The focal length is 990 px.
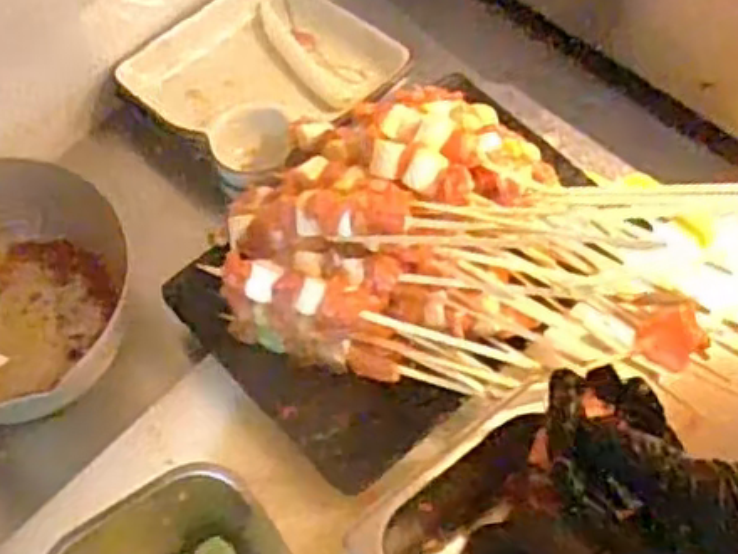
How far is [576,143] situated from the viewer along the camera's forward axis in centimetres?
80.2

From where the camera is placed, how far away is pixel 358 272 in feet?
2.107

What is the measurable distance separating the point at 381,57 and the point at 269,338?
10.58 inches

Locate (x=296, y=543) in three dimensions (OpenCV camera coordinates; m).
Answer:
(-0.046, 0.168, 0.622)

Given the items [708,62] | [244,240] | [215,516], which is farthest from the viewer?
[708,62]

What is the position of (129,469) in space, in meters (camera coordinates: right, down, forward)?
(-0.164, 0.132, 0.668)

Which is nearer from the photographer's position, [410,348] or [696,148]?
[410,348]

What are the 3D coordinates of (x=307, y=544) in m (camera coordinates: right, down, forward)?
(-0.039, 0.169, 0.622)

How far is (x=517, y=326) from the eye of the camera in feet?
2.141

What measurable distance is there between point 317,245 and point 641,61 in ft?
1.177

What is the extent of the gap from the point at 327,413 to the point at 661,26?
42.3cm

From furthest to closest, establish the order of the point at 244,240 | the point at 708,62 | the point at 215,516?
1. the point at 708,62
2. the point at 244,240
3. the point at 215,516

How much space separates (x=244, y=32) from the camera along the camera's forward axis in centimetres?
82.7

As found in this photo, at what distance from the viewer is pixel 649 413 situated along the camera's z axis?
18.56 inches

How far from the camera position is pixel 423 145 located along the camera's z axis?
0.648 meters

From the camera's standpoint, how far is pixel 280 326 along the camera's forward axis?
0.653 metres

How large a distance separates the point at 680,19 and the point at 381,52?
23.6 centimetres

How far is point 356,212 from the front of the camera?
0.623m

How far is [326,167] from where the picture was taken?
0.670m

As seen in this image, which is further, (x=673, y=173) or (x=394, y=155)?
(x=673, y=173)

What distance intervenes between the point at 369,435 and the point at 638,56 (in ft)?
1.333

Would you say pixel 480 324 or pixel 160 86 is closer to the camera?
pixel 480 324

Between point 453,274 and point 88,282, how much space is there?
286 mm
